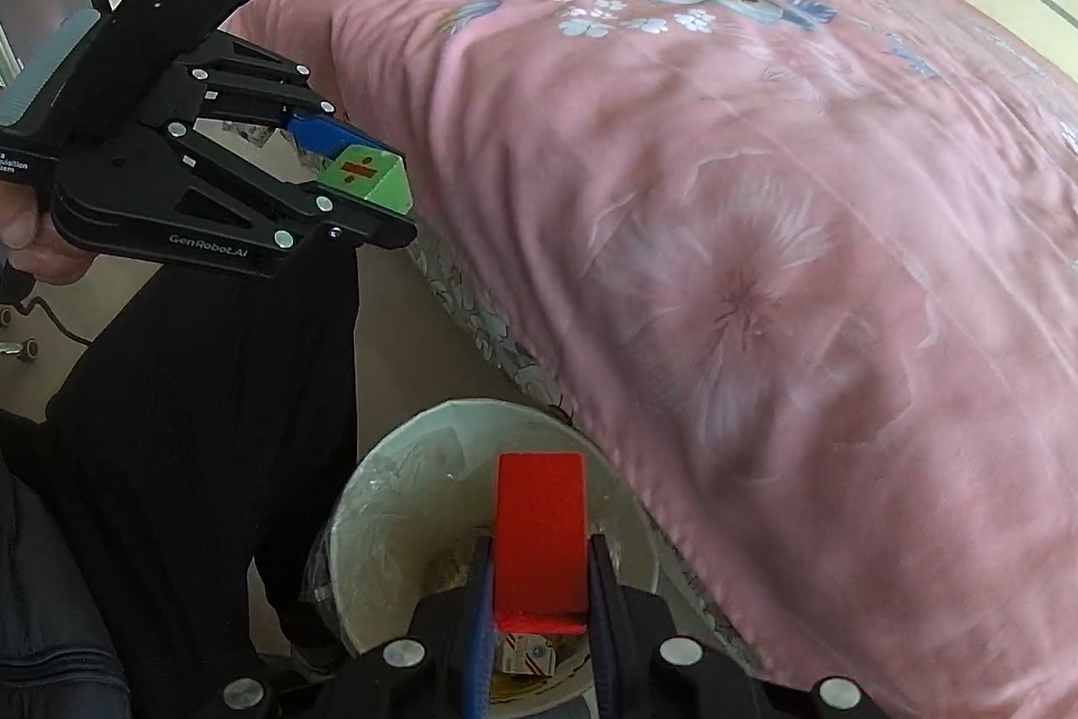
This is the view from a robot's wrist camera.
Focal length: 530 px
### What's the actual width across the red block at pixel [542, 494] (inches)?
approx. 0.8 in

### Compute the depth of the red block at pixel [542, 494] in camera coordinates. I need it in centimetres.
approx. 12.0 cm

